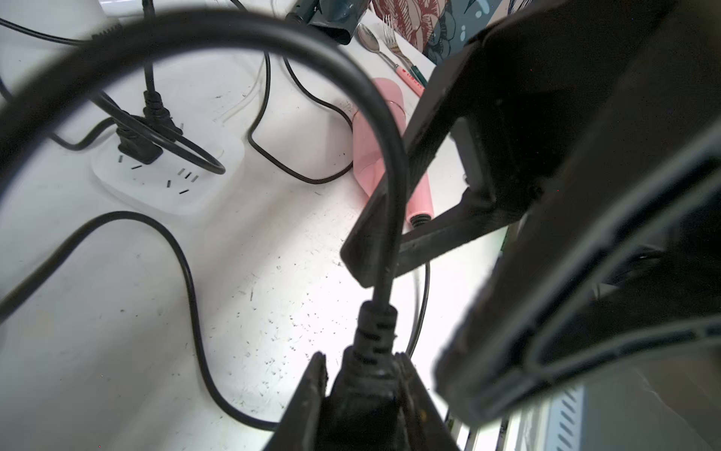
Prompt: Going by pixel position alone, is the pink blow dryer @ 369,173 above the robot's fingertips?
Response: Yes.

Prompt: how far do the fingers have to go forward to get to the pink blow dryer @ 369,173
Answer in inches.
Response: About 7.7 in, forward only.

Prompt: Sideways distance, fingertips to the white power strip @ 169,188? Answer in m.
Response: Approximately 0.159 m to the left.

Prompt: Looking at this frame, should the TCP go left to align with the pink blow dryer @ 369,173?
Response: No

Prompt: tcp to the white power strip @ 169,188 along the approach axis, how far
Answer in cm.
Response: Approximately 13.8 cm.

